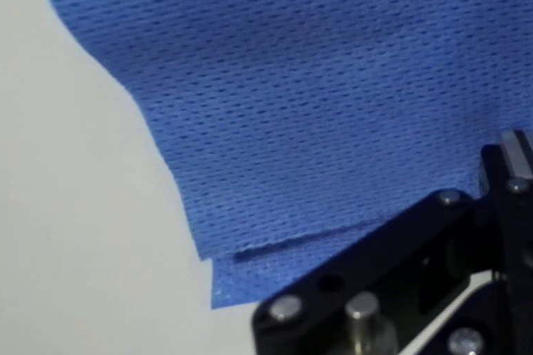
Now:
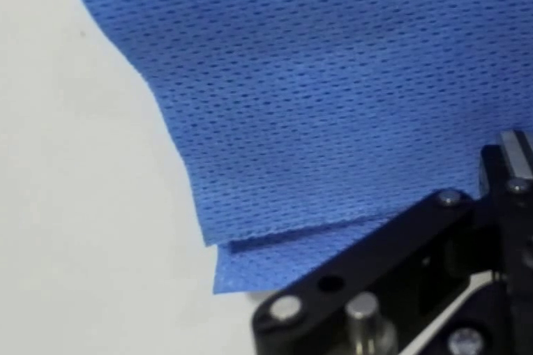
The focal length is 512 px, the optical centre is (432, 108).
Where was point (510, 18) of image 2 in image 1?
moved
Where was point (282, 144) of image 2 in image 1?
moved
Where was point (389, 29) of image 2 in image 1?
moved
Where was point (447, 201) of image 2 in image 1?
on the gripper
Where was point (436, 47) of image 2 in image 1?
moved
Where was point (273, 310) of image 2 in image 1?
on the gripper
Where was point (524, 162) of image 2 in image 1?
on the gripper
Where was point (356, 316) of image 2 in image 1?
on the gripper
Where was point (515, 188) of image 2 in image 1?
on the gripper
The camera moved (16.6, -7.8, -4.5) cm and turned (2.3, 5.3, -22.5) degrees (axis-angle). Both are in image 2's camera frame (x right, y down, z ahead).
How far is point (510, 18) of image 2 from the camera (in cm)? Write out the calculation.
In image 1: it moved, so can't triangulate
Depth by eye ≈ 15.0 cm
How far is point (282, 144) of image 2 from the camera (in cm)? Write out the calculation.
In image 1: it moved, so can't triangulate
Depth by eye ≈ 16.9 cm
